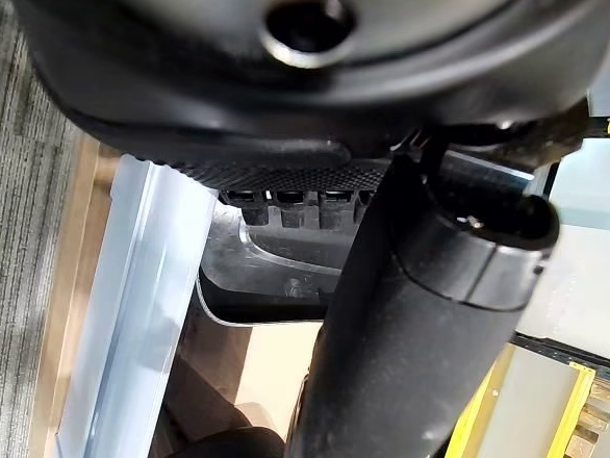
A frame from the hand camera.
In this image, point 26,248 is behind point 450,189 by roughly 42.4 cm.
Judging by eye, point 327,410 is 8.0 cm from the camera.
The range from the camera to point 445,179 is 6.1 cm.
The distance between the lens and point 413,395 is 6.9 cm.
